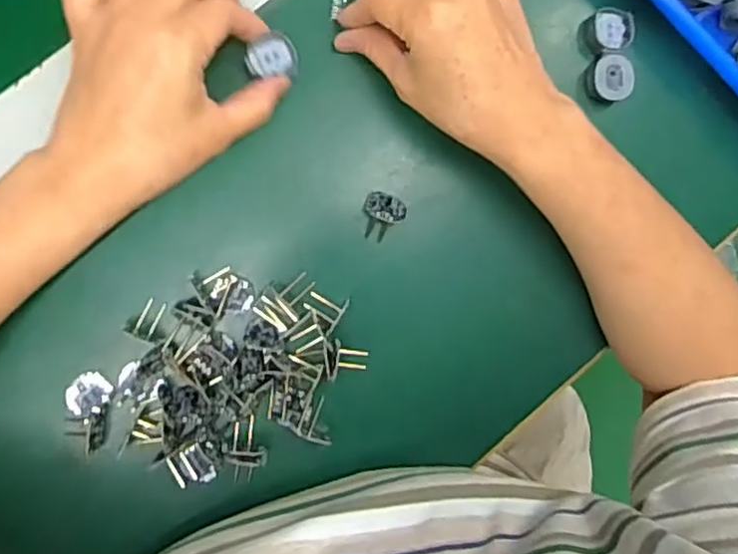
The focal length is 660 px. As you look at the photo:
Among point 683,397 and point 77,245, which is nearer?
point 77,245

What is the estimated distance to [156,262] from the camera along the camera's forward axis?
38.4cm

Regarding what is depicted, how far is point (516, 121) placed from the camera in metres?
0.33

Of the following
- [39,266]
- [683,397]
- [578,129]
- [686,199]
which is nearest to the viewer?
[39,266]

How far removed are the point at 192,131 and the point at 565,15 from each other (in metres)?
0.24

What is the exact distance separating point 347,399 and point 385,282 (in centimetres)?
7.5

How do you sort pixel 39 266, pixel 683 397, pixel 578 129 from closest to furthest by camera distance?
1. pixel 39 266
2. pixel 578 129
3. pixel 683 397

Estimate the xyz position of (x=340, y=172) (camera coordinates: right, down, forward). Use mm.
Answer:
(-17, -64, 402)

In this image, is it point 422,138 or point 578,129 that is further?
point 422,138

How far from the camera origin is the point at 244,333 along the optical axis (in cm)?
38.9

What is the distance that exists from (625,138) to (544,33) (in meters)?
0.09

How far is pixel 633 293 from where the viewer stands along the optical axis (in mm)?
373

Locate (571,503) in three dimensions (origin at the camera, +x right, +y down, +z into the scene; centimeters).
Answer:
(10.5, 11.6, 35.1)

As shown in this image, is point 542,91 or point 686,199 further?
point 686,199

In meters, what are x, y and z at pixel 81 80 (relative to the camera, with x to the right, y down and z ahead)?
(-0.141, -0.097, 0.320)

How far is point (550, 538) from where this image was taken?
0.33 meters

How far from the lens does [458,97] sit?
32.6cm

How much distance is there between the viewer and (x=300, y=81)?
38.6cm

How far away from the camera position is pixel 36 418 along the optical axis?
38.7 cm

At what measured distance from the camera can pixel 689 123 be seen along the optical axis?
0.42 m

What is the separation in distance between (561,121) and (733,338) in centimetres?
16.1

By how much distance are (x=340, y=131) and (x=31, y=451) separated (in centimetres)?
25.8

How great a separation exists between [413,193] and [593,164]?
0.368 ft
